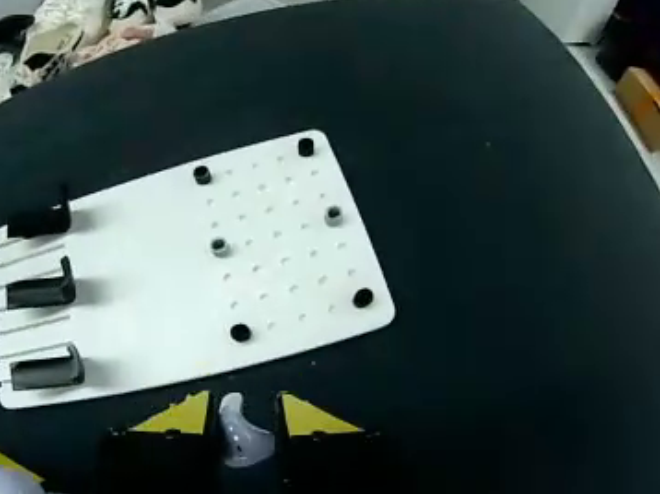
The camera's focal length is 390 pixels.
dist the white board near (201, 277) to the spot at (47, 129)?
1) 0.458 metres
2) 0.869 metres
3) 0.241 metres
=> 3)
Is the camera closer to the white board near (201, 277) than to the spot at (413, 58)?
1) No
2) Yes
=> 2)
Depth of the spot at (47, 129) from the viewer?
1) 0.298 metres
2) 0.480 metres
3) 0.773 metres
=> 1)
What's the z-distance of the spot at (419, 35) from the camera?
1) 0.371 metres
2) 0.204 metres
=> 1)
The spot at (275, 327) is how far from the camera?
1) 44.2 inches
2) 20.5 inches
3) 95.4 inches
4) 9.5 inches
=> 4)
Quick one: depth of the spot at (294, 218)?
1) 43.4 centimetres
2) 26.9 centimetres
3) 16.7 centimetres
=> 2)
